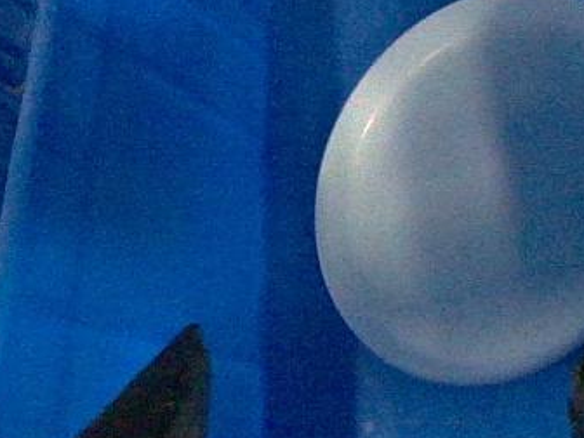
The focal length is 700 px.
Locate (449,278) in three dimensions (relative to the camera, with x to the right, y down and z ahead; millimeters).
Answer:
(76, 29, 336)

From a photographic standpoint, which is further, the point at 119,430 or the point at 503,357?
the point at 503,357

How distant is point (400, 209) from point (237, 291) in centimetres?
9.8

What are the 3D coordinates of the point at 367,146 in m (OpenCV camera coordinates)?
(0.041, -0.039, 0.378)

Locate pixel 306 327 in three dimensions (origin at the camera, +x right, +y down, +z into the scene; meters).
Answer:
(0.008, 0.058, 0.376)

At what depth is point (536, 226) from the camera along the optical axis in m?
0.317

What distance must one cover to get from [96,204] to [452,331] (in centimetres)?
17.0

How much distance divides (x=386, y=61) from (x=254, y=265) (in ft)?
0.444

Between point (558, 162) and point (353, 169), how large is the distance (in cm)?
10.9

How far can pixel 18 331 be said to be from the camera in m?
0.265

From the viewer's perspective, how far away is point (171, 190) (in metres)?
0.355

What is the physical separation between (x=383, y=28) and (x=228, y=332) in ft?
0.648

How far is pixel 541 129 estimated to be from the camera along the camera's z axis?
32.6cm

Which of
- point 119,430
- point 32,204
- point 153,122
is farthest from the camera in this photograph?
point 153,122

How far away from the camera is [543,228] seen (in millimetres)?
314

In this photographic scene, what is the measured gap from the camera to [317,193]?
1.242 feet

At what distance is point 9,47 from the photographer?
28.59 inches

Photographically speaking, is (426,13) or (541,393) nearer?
(541,393)

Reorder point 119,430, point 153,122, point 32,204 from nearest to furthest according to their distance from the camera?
point 119,430 → point 32,204 → point 153,122

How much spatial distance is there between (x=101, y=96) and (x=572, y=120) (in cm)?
22.0

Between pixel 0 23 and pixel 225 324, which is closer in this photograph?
pixel 225 324

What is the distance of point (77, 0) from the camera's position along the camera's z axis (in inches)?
13.12

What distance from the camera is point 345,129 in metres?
0.383
